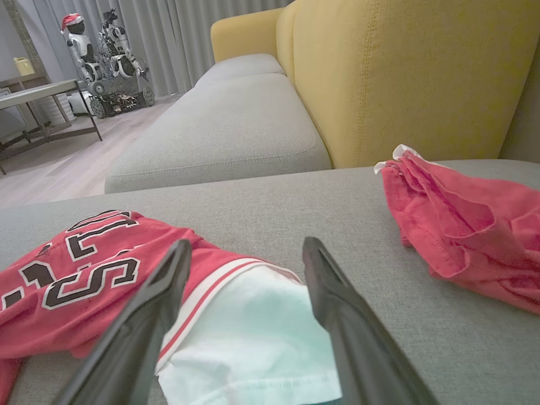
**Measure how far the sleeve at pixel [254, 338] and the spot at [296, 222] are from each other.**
15.8 centimeters.

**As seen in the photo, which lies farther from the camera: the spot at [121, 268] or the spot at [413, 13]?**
The spot at [413, 13].

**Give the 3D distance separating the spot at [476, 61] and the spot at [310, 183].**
35.3 centimeters.

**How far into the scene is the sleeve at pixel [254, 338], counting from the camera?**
18.5 centimeters.

